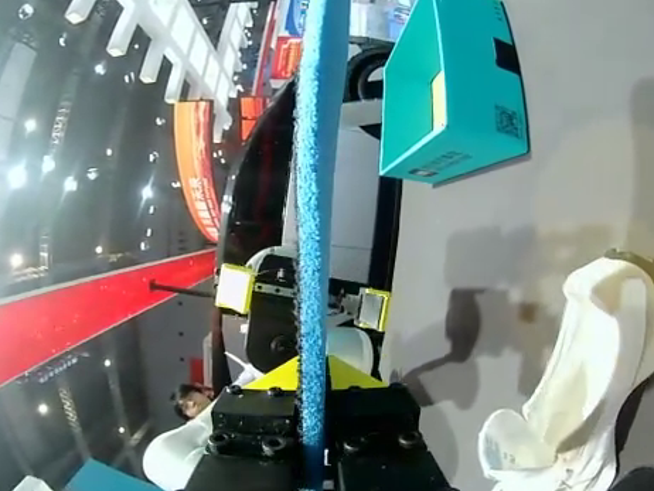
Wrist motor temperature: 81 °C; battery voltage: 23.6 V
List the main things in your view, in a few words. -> Blue fuzzy strip, teal box, white object, red band, person, lights
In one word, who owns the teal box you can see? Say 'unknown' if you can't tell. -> Unknown
How far is the spot at pixel [317, 178] from me, looking through this camera in millimeters? Answer in JSON. -> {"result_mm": 64}
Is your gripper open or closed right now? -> Closed on something
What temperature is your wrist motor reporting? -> My wrist motor is reporting 81 °C.
